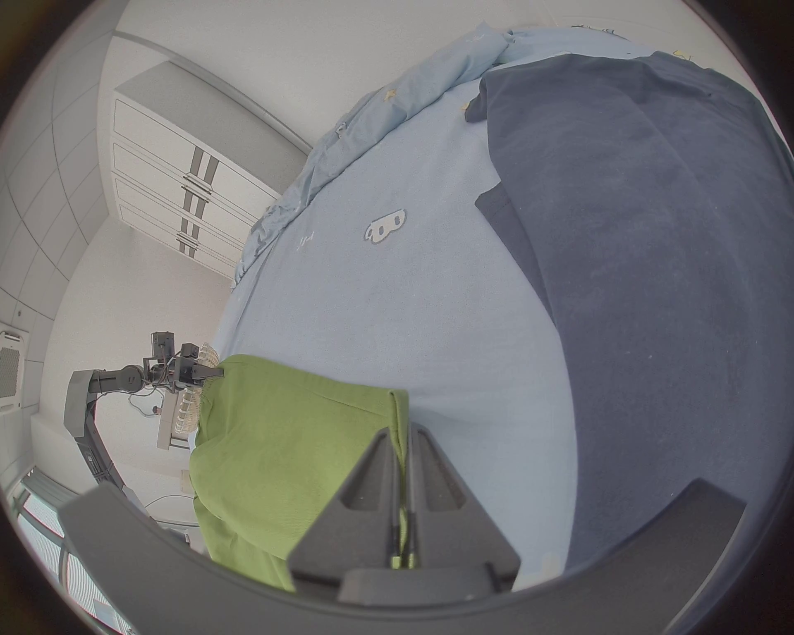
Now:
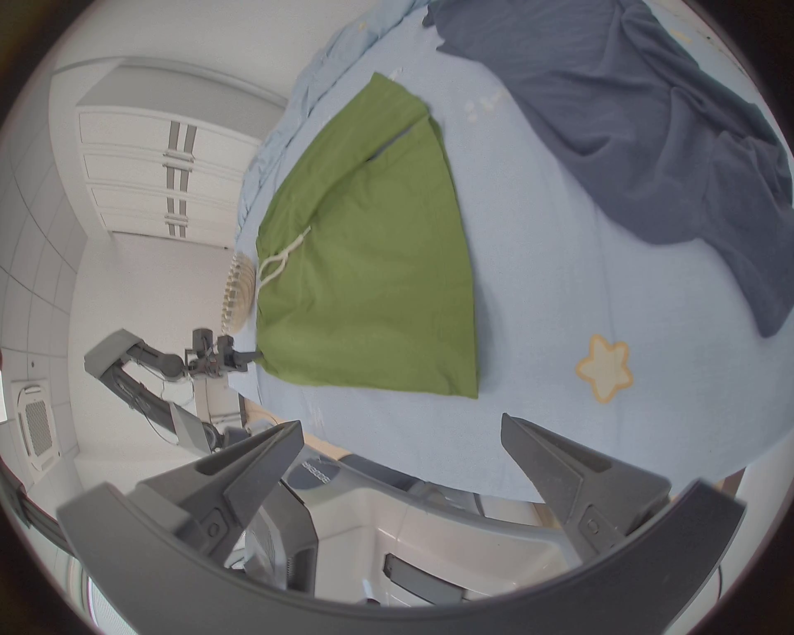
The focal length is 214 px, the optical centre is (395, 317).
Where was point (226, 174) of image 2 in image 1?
[240, 215]
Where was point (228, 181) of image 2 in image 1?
[241, 223]
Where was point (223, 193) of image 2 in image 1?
[235, 232]
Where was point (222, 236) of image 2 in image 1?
[228, 268]
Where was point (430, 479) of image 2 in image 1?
out of view
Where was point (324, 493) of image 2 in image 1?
out of view
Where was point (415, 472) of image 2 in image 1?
out of view
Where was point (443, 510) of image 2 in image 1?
out of view
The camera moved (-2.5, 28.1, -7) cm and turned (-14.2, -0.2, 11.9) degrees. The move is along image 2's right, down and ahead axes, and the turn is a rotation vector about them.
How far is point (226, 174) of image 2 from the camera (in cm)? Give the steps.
Match in image 1: (240, 215)
Lens distortion: too large to triangulate
Depth by eye ≈ 112.3 cm
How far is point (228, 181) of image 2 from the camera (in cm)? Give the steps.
Match in image 1: (241, 223)
Lens distortion: too large to triangulate
Depth by eye ≈ 119.8 cm
